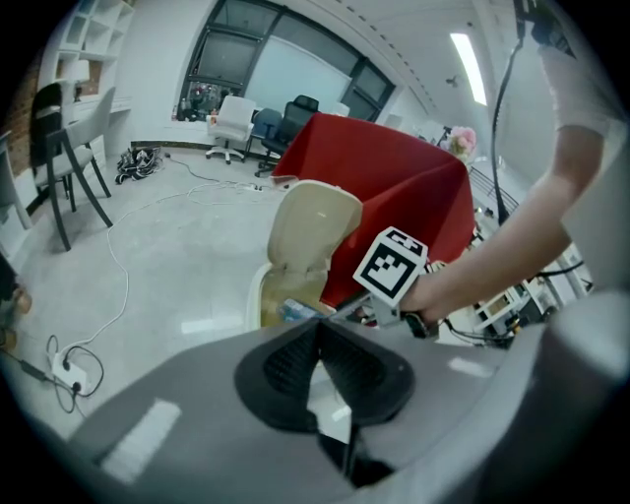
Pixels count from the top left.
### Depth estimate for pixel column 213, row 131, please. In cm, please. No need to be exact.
Roughly 131 centimetres.

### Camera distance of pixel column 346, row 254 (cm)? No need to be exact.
Roughly 32 centimetres.

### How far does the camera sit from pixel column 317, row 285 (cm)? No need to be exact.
Roughly 42 centimetres.

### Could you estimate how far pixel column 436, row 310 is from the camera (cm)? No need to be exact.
Roughly 15 centimetres.

